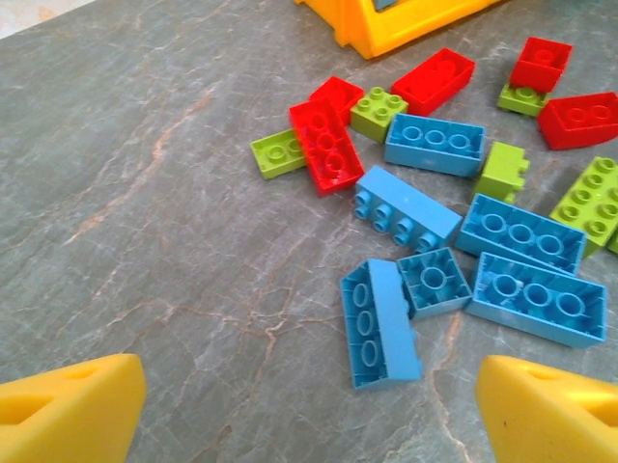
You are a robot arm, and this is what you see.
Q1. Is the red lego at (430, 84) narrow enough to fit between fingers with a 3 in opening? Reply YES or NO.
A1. YES

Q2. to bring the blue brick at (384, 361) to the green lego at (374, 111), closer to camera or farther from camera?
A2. Farther

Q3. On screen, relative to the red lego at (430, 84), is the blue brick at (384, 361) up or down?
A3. Down

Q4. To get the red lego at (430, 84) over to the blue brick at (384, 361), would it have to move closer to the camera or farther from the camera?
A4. Closer

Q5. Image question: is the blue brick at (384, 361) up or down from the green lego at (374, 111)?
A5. Down

